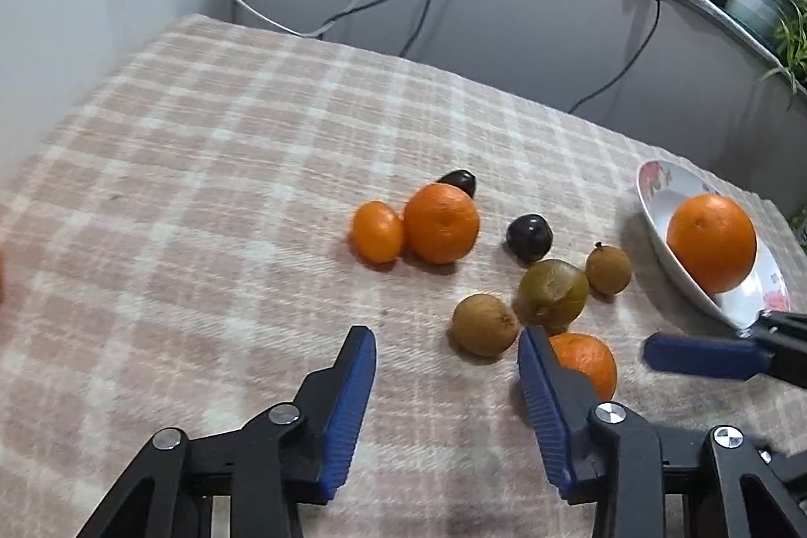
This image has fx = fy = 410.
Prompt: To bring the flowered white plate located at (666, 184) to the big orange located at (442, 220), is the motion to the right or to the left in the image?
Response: Left.

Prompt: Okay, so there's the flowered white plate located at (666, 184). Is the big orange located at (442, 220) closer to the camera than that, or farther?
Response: Closer.

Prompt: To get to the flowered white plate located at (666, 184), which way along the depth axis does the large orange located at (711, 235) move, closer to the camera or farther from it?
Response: Farther.

